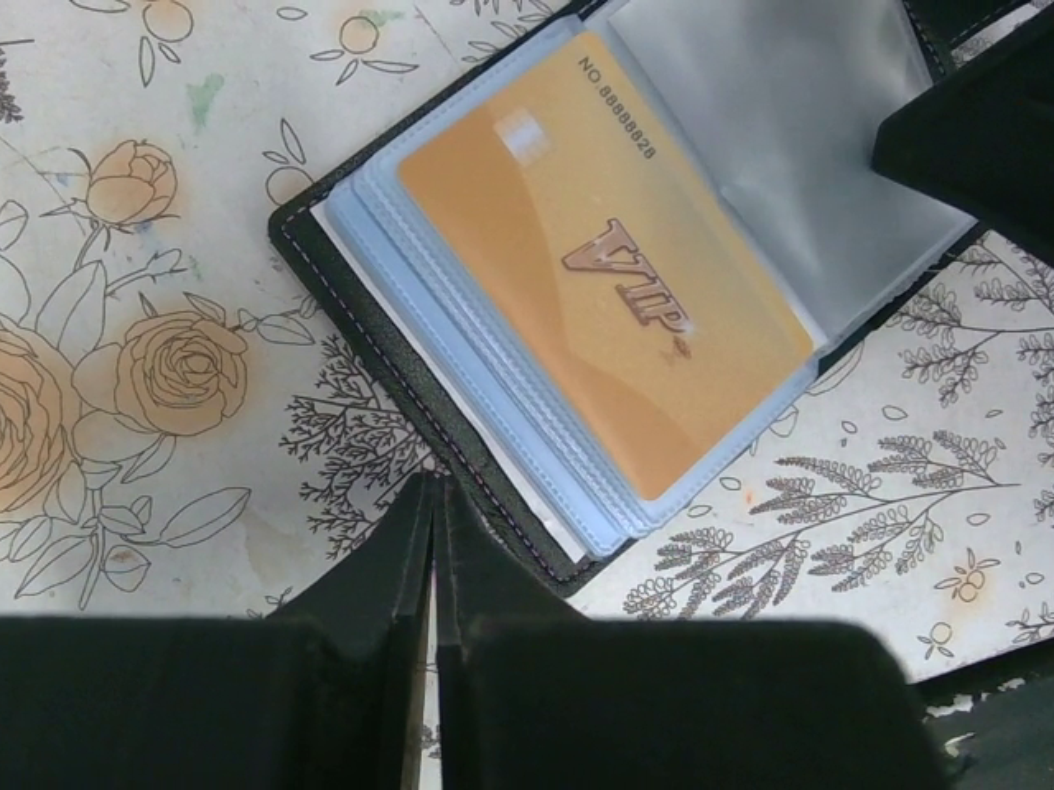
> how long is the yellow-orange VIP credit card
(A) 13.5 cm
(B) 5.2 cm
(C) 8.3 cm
C
